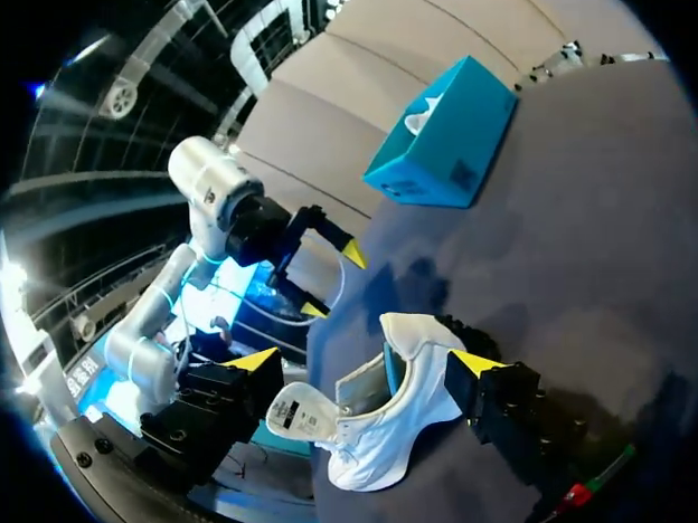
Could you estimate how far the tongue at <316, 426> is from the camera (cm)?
Roughly 21.2 centimetres.

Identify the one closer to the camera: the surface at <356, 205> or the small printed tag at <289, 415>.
the small printed tag at <289, 415>

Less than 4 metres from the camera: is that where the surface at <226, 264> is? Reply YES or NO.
YES

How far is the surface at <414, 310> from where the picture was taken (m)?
That's 0.373 metres.

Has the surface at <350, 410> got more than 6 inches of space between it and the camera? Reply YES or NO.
YES

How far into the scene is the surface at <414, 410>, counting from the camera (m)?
0.176 metres.

